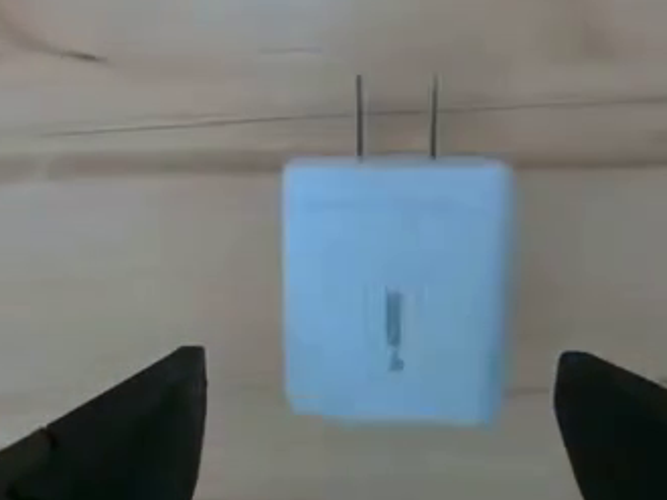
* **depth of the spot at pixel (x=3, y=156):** 14 cm
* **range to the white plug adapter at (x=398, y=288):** 11 cm
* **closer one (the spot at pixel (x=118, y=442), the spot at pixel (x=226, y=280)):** The spot at pixel (x=118, y=442)
